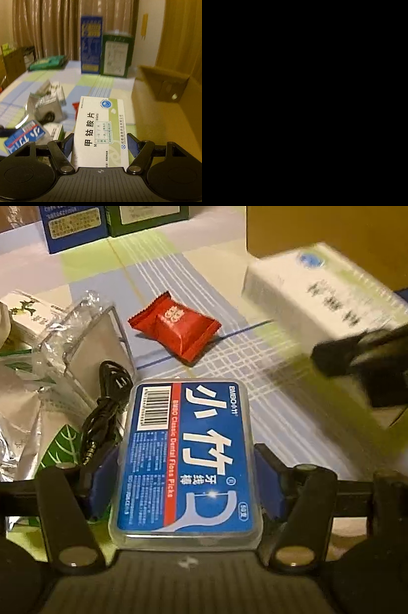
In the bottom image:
[request] narrower than 2 centimeters, the red candy packet located at <174, 329>?
[reply] no
[request] How big is the red candy packet located at <174, 329> along its longest side? (Unit: cm) Digits only.
[reply] 6.2
[request] please estimate depth for the red candy packet located at <174, 329>
(Unit: cm) Digits only.
[reply] 29.6
[request] Compute the norm of the vector from the blue dental floss pick case located at <186, 441> to the red candy packet located at <174, 329>. (Unit: cm) Digits only.
[reply] 16.9
